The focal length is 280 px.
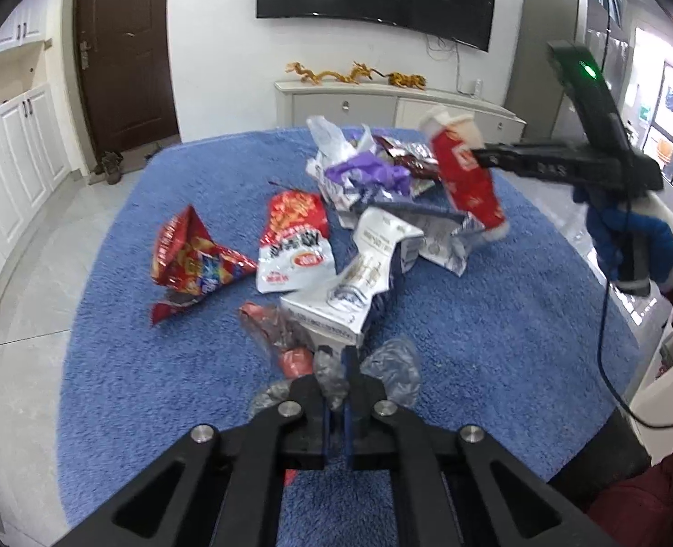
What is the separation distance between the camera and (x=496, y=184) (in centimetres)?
40.7

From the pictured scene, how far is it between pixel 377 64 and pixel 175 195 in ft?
5.357

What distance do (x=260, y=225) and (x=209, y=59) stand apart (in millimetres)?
1511

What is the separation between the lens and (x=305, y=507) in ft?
0.420

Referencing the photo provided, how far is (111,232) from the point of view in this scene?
0.275 meters

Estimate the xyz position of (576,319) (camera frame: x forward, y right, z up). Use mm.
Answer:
(226, 267, -49)

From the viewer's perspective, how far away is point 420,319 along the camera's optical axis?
22.0 centimetres

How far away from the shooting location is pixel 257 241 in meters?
0.272

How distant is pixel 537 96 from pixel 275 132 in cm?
211.6

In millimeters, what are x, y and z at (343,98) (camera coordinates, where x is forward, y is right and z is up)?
(1250, 36, 899)

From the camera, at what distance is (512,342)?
0.206 metres

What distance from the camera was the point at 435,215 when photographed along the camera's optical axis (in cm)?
23.4

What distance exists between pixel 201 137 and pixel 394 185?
163.0 centimetres

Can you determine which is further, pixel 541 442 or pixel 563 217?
pixel 563 217

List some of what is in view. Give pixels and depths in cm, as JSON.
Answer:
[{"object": "blue rug", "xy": [501, 338], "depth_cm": 21.0}]

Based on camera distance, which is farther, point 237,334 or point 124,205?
point 124,205

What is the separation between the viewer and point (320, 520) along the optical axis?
123mm
